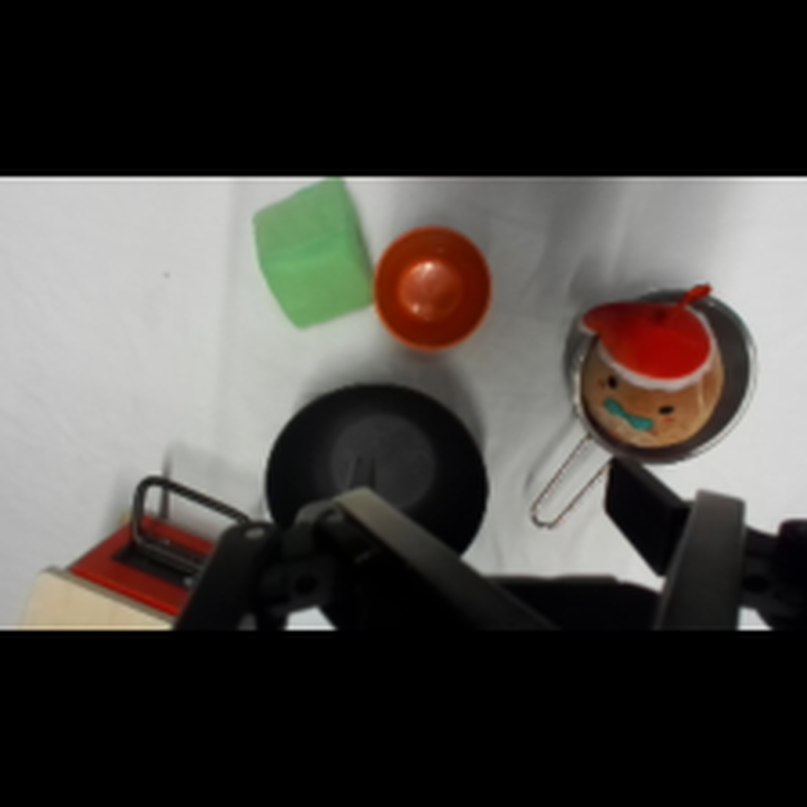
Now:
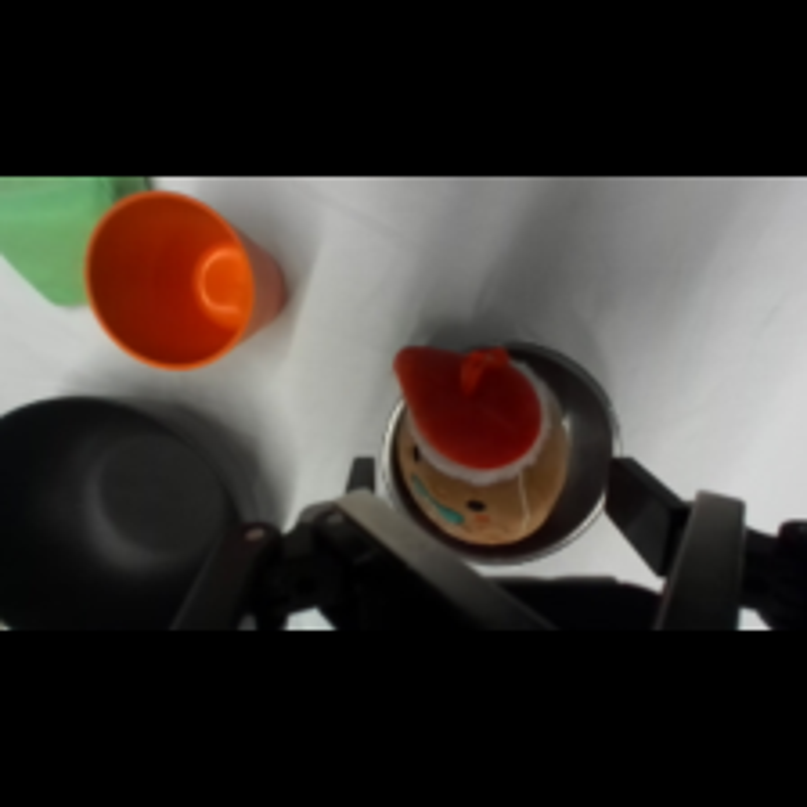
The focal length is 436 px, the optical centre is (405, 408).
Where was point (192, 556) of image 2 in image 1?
[408, 504]
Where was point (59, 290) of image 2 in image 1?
[306, 313]
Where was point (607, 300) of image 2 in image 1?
[715, 252]
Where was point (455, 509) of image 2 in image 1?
[648, 417]
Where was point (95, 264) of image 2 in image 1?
[377, 285]
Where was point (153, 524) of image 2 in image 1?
[376, 483]
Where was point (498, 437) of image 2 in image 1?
[687, 353]
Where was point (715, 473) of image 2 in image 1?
out of view
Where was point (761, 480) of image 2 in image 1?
out of view
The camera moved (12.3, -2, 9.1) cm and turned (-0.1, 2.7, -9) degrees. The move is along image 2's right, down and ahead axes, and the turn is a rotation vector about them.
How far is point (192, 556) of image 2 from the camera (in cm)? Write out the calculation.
In image 1: (408, 504)
Lens distortion: small
With the camera's turn undone = (408, 504) rotated by (0.1, -2.7, 9) degrees = (373, 501)
Disparity in x = 373 - 192 = 181 px
Pixels from centre = 373 - 405 = -32 px
Depth = (focal length * move right - pixels from centre * move ahead) / disparity = (436 * 12.3 - (-32) * 9.1) / 181 = (5362.8 - (-291.2)) / 181 = 5654 / 181 = 31.2 cm
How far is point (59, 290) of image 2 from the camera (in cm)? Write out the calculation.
In image 1: (306, 313)
Lens distortion: small
With the camera's turn undone = (306, 313) rotated by (0.1, -2.7, 9) degrees = (301, 295)
Disparity in x = 301 - 59 = 242 px
Pixels from centre = 301 - 405 = -104 px
Depth = (focal length * move right - pixels from centre * move ahead) / disparity = (436 * 12.3 - (-104) * 9.1) / 242 = (5362.8 - (-946.4)) / 242 = 6309.2 / 242 = 26.1 cm
